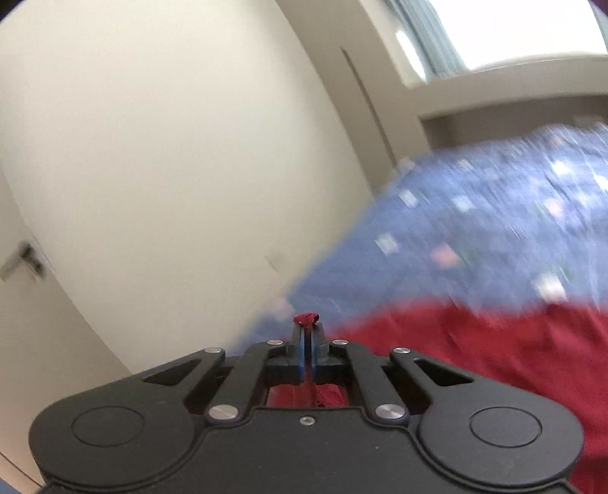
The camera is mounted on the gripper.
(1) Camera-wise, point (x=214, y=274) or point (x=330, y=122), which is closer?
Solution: Point (x=214, y=274).
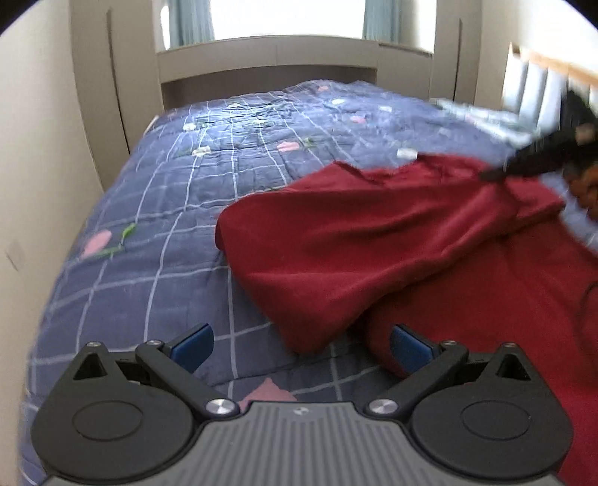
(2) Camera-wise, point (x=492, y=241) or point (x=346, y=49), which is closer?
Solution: Point (x=492, y=241).
